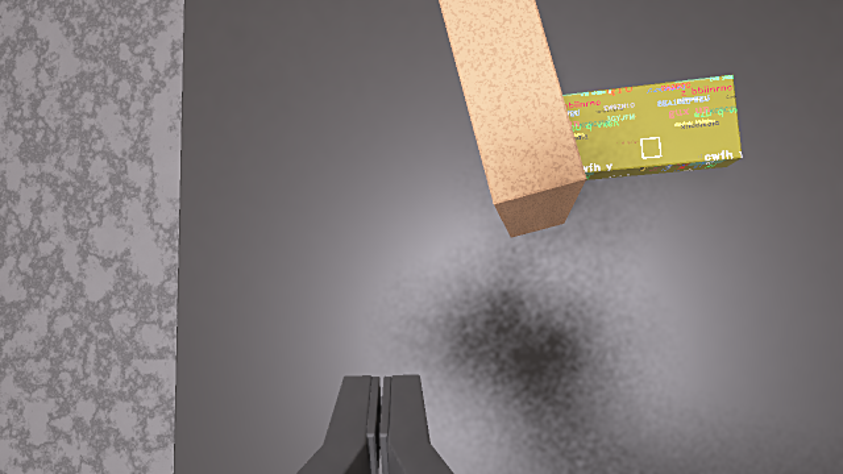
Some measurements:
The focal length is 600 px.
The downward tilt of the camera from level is 79°.
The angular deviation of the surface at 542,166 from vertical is 90°.
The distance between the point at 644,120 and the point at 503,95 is 171 millimetres.
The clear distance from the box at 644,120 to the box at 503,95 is 4 millimetres.
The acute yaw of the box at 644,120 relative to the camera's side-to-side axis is 4°.
